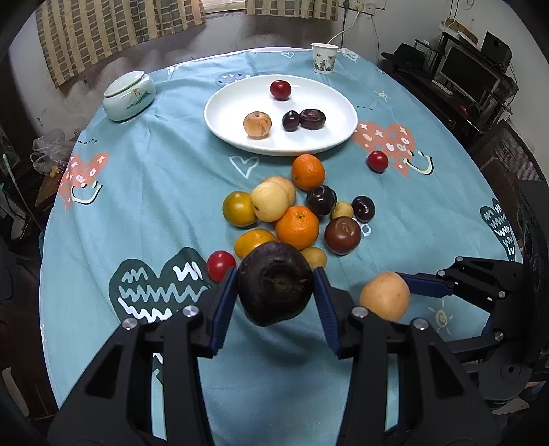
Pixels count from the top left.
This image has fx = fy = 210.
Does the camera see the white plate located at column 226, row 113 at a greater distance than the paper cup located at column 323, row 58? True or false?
false
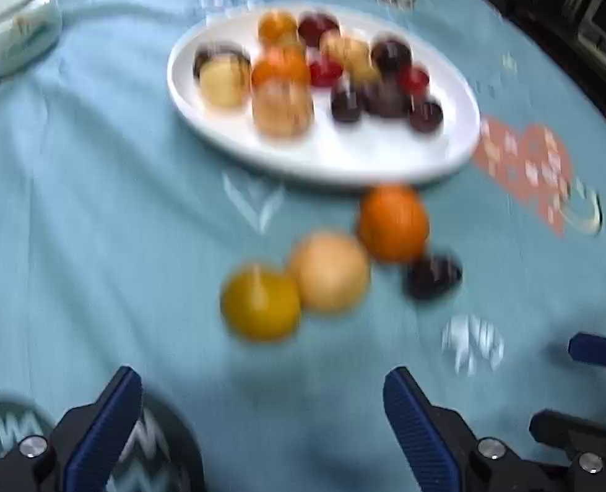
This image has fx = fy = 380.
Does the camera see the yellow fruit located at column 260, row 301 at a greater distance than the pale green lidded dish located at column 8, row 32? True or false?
false
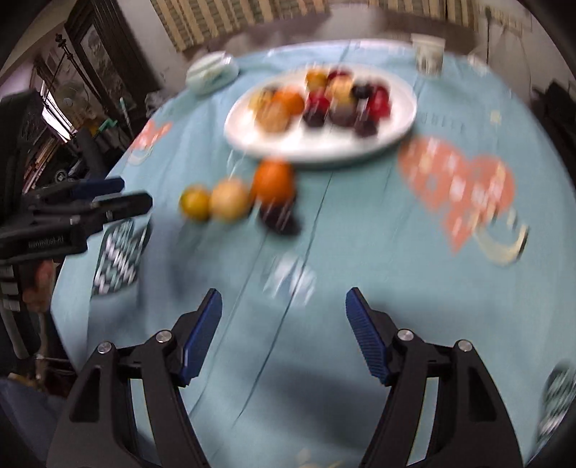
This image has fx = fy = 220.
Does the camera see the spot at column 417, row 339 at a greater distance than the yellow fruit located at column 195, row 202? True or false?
false
